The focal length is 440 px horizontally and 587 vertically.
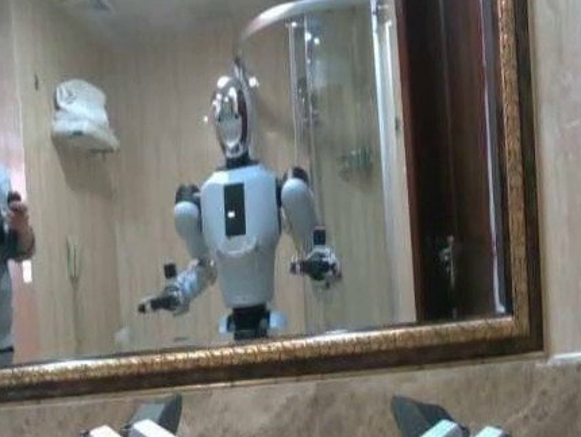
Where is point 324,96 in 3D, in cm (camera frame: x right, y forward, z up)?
(20.9, 281.9, 56.3)

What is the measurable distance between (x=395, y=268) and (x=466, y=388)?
173.5cm

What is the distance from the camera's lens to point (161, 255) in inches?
115.85

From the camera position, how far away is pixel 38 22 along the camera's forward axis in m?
2.544

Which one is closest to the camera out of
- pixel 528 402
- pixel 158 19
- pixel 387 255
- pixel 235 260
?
pixel 528 402

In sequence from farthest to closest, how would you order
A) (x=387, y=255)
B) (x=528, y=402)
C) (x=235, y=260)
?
(x=387, y=255) > (x=235, y=260) > (x=528, y=402)

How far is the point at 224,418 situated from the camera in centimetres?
70.5

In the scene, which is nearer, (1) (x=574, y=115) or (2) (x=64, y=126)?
(1) (x=574, y=115)

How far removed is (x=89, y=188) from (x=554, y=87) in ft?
9.297

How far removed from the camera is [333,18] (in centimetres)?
260.2

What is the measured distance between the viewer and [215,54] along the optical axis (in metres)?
3.342

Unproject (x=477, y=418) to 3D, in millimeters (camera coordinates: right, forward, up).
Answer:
(291, 686, -234)

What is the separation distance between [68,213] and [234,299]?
61.77 inches

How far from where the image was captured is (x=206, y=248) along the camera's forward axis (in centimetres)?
165.5

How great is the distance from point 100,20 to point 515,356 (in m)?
3.210

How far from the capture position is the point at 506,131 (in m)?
0.685

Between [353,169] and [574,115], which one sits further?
[353,169]

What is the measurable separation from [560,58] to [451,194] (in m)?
1.087

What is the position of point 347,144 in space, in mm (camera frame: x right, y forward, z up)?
(340, 2715, 330)

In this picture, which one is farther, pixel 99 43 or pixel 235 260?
pixel 99 43

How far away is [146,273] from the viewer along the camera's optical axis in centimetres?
322.7

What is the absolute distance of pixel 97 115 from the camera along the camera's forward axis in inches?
108.23

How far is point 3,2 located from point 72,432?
7.509ft
